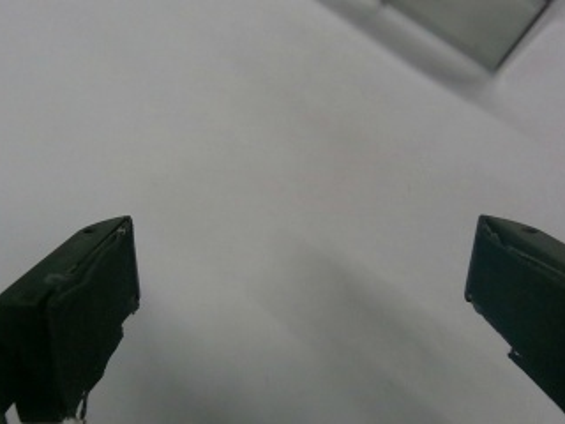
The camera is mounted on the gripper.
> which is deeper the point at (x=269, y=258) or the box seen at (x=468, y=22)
That's the box seen at (x=468, y=22).
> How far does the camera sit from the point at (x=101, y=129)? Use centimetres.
The point at (x=101, y=129) sits about 16.5 centimetres away.
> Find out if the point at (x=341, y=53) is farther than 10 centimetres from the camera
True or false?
true
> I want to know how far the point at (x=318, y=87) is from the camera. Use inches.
I'd estimate 6.7 inches.
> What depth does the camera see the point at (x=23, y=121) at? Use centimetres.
Close to 16.7 centimetres.
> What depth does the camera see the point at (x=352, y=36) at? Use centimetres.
Approximately 17.8 centimetres.
